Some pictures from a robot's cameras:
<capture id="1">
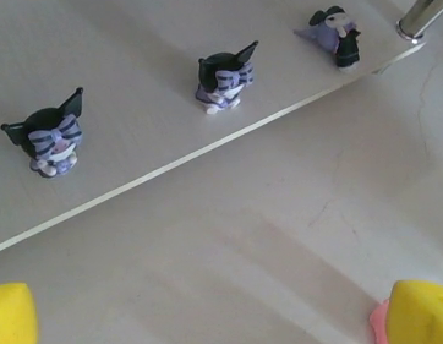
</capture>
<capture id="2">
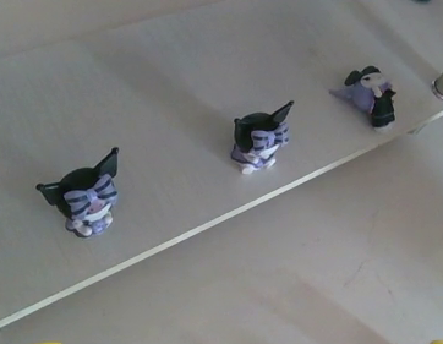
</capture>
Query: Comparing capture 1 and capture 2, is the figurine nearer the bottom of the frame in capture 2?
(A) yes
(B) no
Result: A
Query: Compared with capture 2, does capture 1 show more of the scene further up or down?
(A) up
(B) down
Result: B
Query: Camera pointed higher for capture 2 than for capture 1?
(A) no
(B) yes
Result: B
